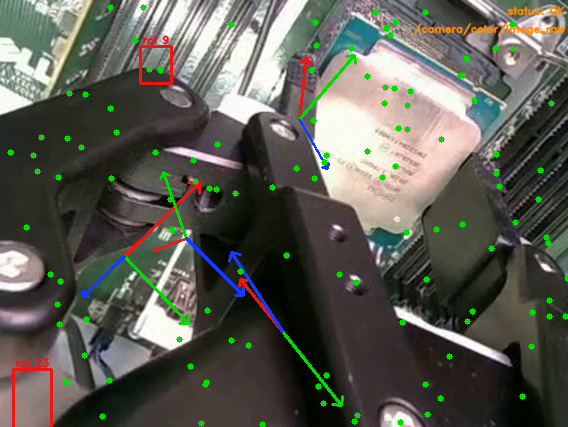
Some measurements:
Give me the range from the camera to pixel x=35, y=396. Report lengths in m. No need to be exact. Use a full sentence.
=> Pixel x=35, y=396 sits 0.06 m from the camera.
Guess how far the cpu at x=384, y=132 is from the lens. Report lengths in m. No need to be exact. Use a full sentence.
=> The cpu at x=384, y=132 lies at roughly 0.14 m from the camera.
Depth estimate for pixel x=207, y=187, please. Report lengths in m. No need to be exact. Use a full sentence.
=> Measured from the camera, pixel x=207, y=187 is 0.11 m away.
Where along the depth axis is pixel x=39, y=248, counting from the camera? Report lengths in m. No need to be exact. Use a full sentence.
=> The distance from the camera to pixel x=39, y=248 is 0.07 m.
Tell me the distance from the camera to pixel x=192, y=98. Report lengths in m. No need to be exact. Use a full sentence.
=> Pixel x=192, y=98 appears at a camera distance of 0.11 m.
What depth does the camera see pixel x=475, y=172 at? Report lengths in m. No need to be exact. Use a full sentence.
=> The depth of pixel x=475, y=172 is 0.14 m.
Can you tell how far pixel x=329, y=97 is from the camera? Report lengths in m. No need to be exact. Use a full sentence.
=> Pixel x=329, y=97 appears at a camera distance of 0.14 m.
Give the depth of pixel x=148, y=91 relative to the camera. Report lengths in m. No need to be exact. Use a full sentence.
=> The camera depth at pixel x=148, y=91 is 0.10 m.
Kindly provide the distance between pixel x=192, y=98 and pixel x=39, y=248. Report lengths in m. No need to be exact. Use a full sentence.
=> Pixel x=192, y=98 and pixel x=39, y=248 sit about 0.05 m from each other.
